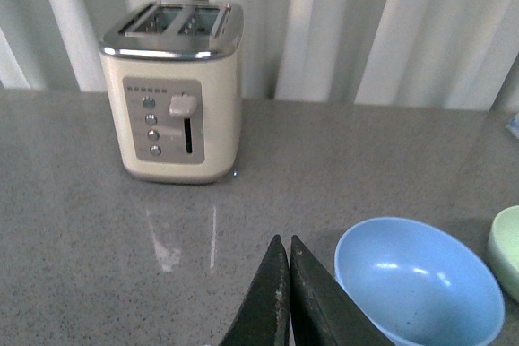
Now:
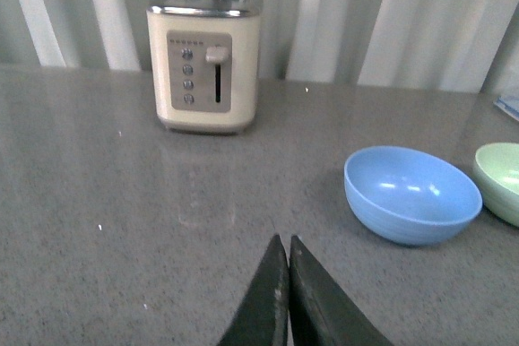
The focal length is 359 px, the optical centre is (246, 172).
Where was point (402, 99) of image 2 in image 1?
[405, 123]
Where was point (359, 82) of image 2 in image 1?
[357, 101]
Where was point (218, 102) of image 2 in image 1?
[189, 153]
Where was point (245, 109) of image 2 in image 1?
[222, 159]
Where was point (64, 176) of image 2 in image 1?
[8, 252]
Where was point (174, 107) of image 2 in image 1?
[139, 158]
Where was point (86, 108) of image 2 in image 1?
[47, 147]
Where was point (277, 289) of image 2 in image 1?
on the gripper
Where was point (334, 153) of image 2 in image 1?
[326, 207]
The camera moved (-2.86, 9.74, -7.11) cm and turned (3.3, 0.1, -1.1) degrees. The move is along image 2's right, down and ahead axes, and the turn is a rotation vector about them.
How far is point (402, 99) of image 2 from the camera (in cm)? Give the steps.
In image 1: (405, 123)
Lens distortion: small
With the camera's turn undone = (405, 123) rotated by (-3.3, -0.1, 1.1) degrees = (404, 147)
Disparity in y = 147 - 99 = 48 px
Pixels from centre = 147 - 172 = -25 px
Depth = (focal length · move down - pixels from centre · move ahead) / disparity = (359 · 9.74 - (-25) · (-7.11)) / 48 = (3496.66 - 177.75) / 48 = 3318.91 / 48 = 69.1 cm
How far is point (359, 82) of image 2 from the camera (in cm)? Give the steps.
In image 1: (357, 101)
Lens distortion: small
With the camera's turn undone = (357, 101) rotated by (-3.3, -0.1, 1.1) degrees = (356, 124)
Disparity in y = 124 - 82 = 42 px
Pixels from centre = 124 - 172 = -48 px
Depth = (focal length · move down - pixels from centre · move ahead) / disparity = (359 · 9.74 - (-48) · (-7.11)) / 42 = (3496.66 - 341.28) / 42 = 3155.38 / 42 = 75.1 cm
